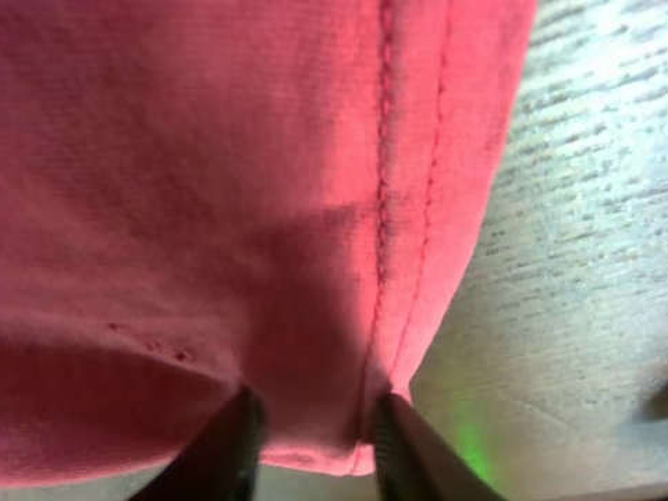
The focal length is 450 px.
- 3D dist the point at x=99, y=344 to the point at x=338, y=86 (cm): 6.6
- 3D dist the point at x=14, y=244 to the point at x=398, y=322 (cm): 6.0
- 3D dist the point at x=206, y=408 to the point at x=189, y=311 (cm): 3.1
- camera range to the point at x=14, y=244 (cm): 6.3
